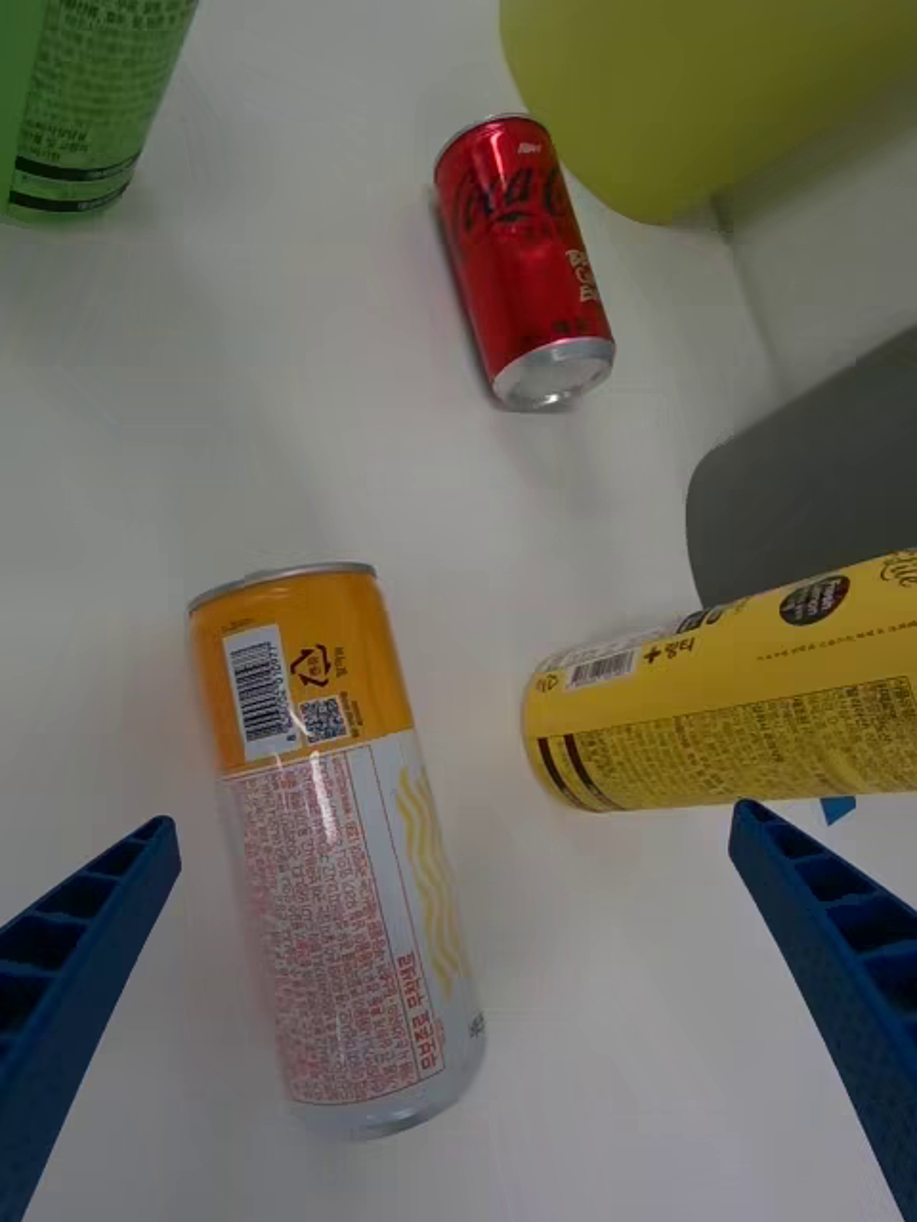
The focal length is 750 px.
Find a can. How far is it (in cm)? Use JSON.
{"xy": [516, 252], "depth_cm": 29.0}
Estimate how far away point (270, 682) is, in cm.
17.7
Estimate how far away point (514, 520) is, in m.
0.31
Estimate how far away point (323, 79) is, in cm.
30.7
